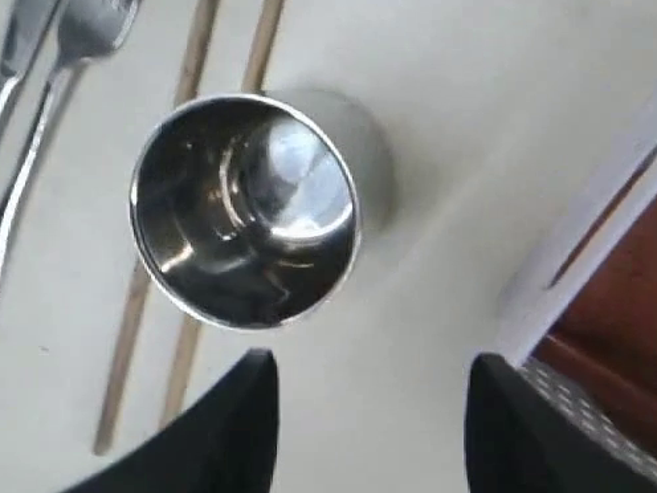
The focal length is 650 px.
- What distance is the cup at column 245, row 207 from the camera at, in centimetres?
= 25.8
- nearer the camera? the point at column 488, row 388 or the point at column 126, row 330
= point at column 488, row 388
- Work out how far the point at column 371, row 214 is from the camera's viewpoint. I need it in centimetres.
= 23.3
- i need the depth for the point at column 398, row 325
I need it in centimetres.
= 26.1
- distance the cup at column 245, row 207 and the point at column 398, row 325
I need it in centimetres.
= 7.7
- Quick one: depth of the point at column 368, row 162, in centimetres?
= 23.4
